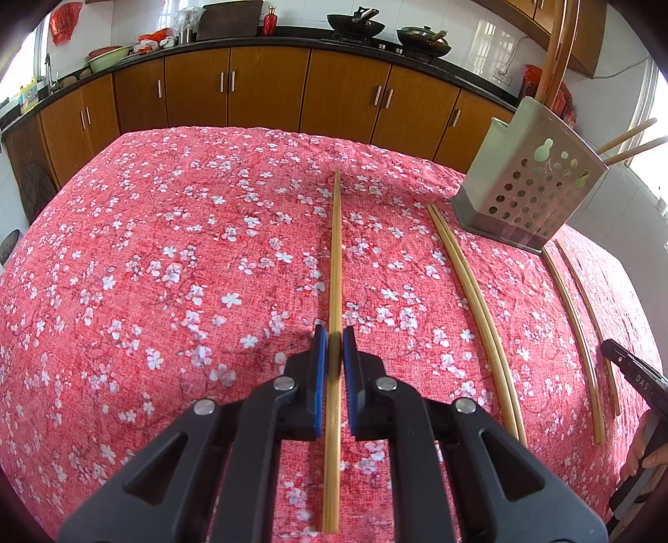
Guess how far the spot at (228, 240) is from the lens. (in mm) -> approximately 163 millimetres
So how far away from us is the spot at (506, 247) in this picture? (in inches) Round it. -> approximately 9 inches
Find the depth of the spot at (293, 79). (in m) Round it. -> approximately 0.96 metres
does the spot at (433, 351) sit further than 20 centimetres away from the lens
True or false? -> false
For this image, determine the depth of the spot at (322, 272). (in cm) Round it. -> approximately 16 centimetres
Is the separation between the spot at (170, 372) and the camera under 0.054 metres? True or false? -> false
